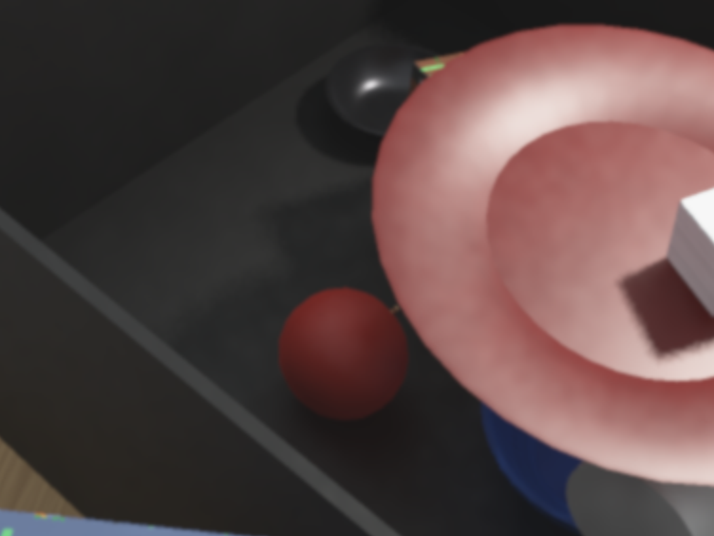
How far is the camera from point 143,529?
14.56 inches

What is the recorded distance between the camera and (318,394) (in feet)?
1.980

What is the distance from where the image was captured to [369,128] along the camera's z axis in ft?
2.413

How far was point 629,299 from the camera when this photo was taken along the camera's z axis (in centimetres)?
54.5

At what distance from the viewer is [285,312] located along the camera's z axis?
0.676 metres

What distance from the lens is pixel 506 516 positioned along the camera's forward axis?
1.988 ft

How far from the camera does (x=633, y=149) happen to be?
0.593 meters

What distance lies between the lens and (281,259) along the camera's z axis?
2.295ft
